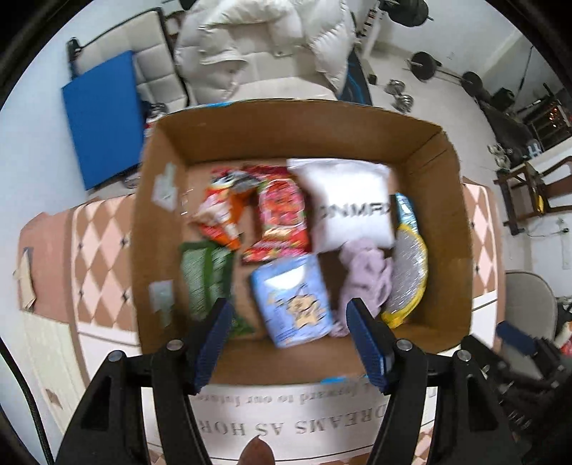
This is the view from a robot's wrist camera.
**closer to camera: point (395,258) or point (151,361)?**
point (151,361)

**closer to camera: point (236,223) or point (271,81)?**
point (236,223)

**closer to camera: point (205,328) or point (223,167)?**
point (205,328)

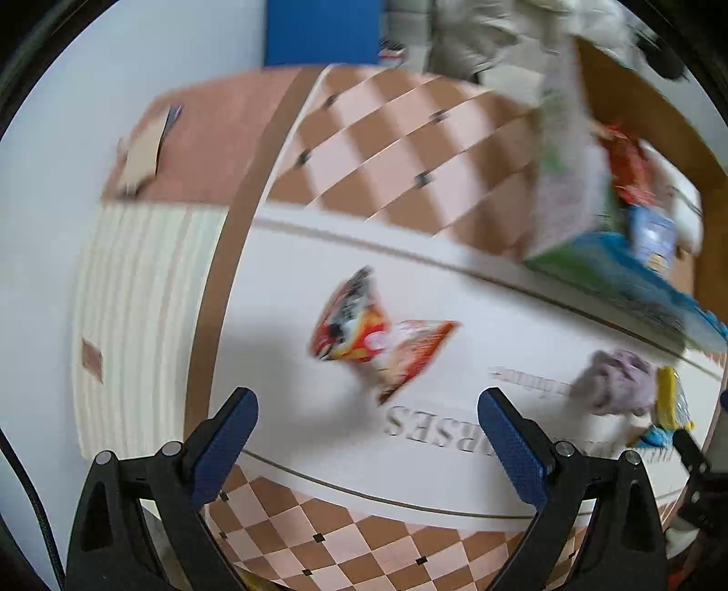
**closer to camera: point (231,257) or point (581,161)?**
point (581,161)

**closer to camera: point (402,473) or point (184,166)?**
point (402,473)

